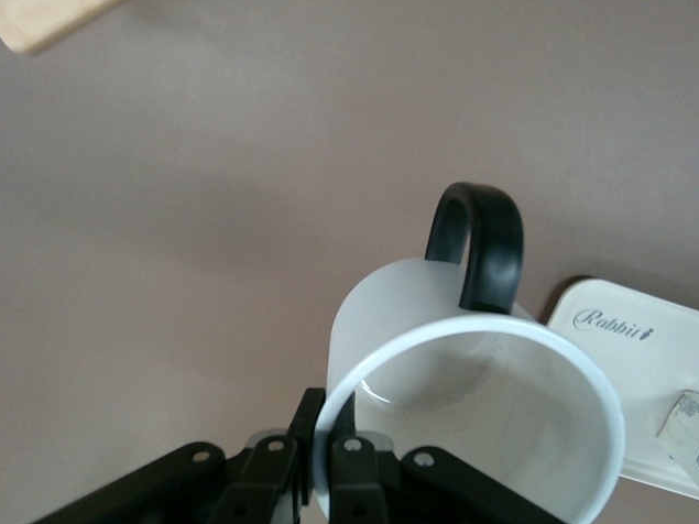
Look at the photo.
Estimate, in the real 3D scene, the distance from the surface at (473, 18) to the cup seen at (471, 384). In cm, please. Answer in JSON. Answer: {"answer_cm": 34.6}
i need the depth for the cup seen at (471, 384)
In cm, please. Answer in JSON. Answer: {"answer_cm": 20.2}
Determine whether the surface at (416, 216) or the surface at (407, 374) is closer to the camera. Answer in JSON. Answer: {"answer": "surface at (407, 374)"}
Measure the surface at (407, 374) to the surface at (589, 317), straight line. In cm, please. Answer in JSON. Answer: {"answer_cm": 34.8}
